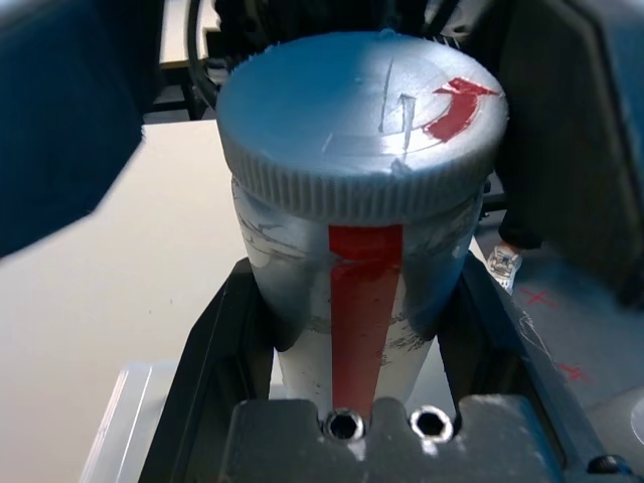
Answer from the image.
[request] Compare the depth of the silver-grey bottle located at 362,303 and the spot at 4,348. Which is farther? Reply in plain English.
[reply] Between the spot at 4,348 and the silver-grey bottle located at 362,303, the one that lies farther from the camera is the spot at 4,348.
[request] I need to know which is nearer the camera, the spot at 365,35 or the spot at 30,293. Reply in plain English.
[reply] Comparing the spot at 365,35 and the spot at 30,293, the smaller distance from the camera belongs to the spot at 365,35.
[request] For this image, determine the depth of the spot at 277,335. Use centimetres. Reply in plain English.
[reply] The spot at 277,335 lies at roughly 10.2 centimeters from the camera.
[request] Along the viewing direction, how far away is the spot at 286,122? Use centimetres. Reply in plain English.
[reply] The estimated depth of the spot at 286,122 from the camera is 6.7 centimeters.
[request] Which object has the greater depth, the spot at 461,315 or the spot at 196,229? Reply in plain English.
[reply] Of the spot at 461,315 and the spot at 196,229, the one with the larger depth is the spot at 196,229.
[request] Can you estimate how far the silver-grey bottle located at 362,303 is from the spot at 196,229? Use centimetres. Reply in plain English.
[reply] The vector from the spot at 196,229 to the silver-grey bottle located at 362,303 has a length of 35.5 centimeters.
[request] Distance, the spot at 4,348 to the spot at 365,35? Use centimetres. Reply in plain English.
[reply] In the real scene, the spot at 4,348 and the spot at 365,35 are separated by 33.4 centimeters, point to point.
